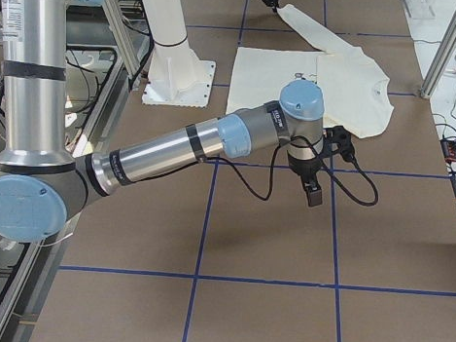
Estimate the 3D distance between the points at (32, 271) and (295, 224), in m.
1.49
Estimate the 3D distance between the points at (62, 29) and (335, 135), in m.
0.52
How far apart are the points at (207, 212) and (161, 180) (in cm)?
20.9
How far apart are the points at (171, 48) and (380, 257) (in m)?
0.99
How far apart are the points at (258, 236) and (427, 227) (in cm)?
52.4
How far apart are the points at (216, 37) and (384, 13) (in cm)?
84.8
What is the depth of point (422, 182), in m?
1.21
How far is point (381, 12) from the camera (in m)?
1.80
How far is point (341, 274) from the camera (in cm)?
102.6
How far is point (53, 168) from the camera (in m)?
0.58
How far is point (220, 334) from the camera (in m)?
0.93
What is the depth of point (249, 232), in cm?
109.9
